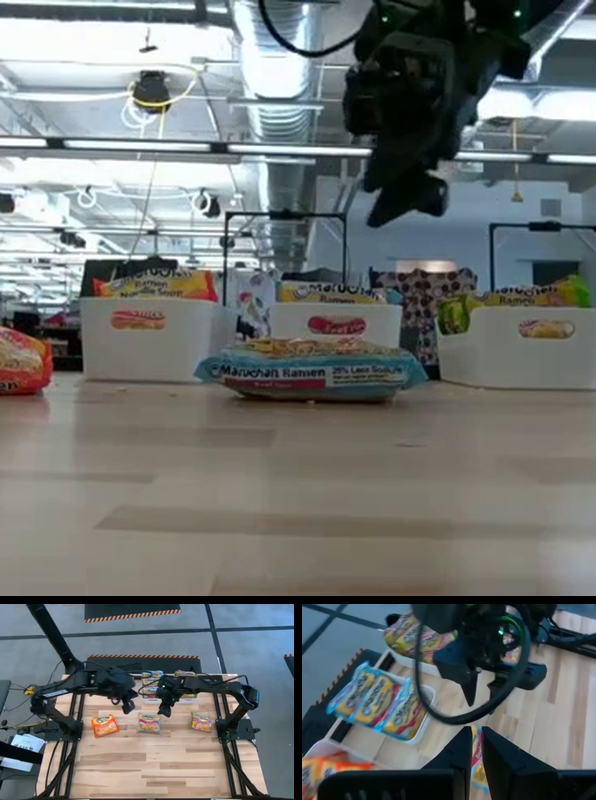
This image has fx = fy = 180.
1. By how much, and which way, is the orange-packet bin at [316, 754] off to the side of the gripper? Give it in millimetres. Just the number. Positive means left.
+296
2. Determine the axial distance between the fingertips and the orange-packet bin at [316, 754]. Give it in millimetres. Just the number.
195
